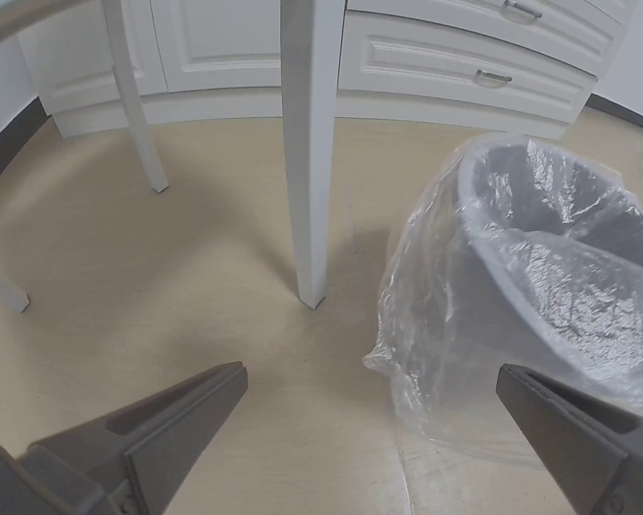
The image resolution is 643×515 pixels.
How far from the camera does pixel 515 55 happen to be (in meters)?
0.470

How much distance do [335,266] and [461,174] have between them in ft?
0.868

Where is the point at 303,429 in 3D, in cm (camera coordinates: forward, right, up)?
(28.4, -2.5, -19.0)

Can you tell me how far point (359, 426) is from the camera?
285 millimetres

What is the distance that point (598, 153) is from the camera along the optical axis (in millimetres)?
686

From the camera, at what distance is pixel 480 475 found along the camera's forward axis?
0.789 feet

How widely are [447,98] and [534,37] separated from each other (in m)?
0.281

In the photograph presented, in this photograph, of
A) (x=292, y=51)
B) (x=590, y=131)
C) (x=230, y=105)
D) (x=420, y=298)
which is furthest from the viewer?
(x=590, y=131)

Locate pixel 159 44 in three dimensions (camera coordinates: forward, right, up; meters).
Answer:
(0.458, -0.369, 0.441)

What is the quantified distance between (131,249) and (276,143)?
36.3cm

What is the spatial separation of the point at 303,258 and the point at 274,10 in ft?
1.698

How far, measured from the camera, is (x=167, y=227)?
0.443 meters

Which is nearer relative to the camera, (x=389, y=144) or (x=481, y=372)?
(x=481, y=372)

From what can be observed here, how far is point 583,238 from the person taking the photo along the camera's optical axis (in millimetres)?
190

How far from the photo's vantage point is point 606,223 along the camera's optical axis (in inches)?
6.91

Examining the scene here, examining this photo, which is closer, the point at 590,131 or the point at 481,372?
the point at 481,372

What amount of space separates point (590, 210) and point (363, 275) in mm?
297

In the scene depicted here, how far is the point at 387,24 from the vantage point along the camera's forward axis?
0.450 m

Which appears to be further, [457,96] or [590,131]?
[590,131]

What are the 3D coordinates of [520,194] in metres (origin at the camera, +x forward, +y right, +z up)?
(0.205, 0.178, 0.055)

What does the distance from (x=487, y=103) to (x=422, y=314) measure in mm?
740

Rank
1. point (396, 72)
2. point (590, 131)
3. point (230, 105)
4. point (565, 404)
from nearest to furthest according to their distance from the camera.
point (565, 404)
point (396, 72)
point (230, 105)
point (590, 131)

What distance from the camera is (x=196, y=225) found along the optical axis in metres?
0.445
